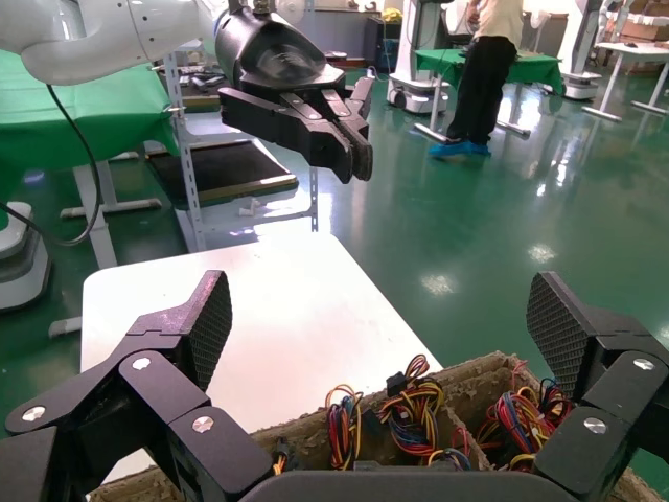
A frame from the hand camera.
- How far from the surface at [476, 250] is the person seen at [483, 74]?
- 1.47 meters.
- How far from the surface at [124, 229] is the surface at [610, 169]?
- 3.19 meters.
- How far from the surface at [339, 39] is the surface at [2, 327]?
- 3.75 meters.
- How far from the surface at [434, 29] is the surface at [631, 253]?
- 2.61 meters.
- How far is the person seen at [483, 74] from me, looking through this camera?
- 3.12 meters.
